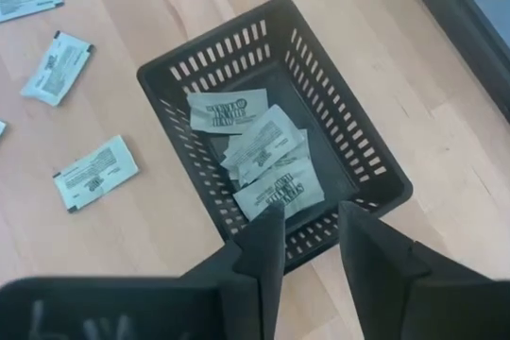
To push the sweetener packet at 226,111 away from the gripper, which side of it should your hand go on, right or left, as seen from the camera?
right

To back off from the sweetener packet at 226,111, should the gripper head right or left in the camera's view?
right

